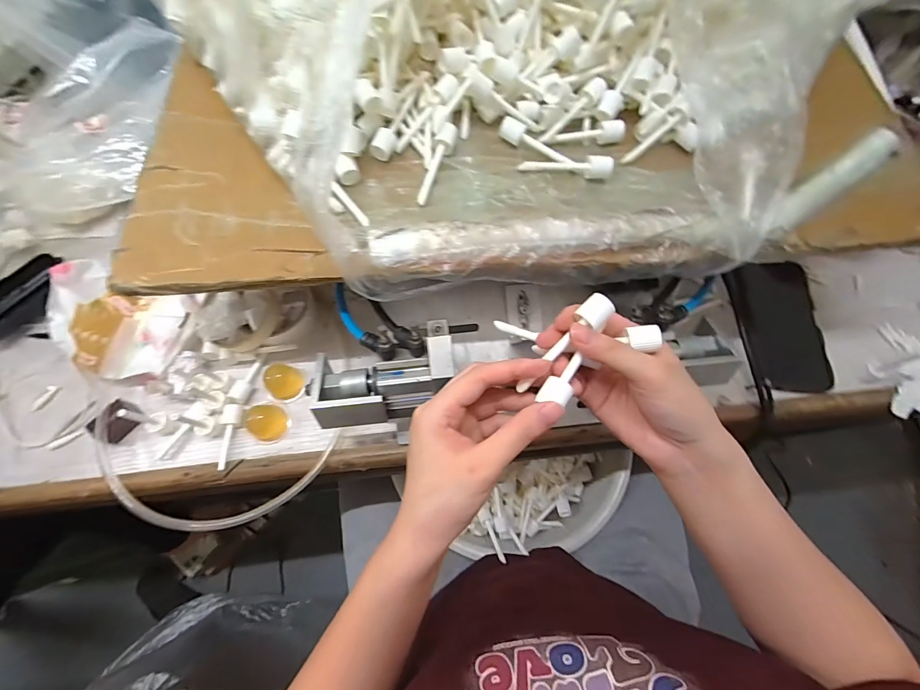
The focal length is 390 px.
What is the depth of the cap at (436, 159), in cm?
34.0
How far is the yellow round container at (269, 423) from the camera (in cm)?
40.5
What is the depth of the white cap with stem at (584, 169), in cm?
34.8
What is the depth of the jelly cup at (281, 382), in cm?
41.1
